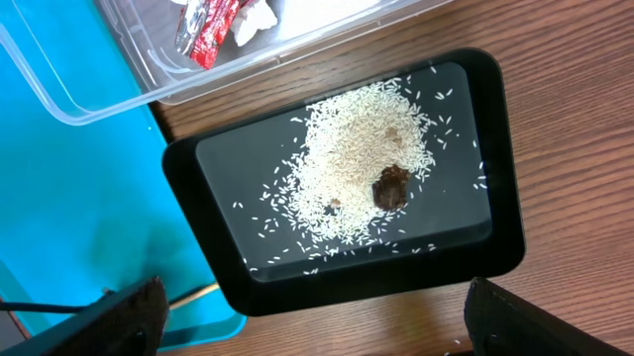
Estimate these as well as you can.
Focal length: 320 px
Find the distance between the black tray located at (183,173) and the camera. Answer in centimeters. About 30.0 centimeters.
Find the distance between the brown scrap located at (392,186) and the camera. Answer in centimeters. About 27.9 centimeters.
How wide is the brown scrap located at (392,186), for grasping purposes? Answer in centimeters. About 2.9 centimeters.
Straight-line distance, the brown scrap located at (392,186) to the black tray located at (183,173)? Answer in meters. About 0.191 meters.
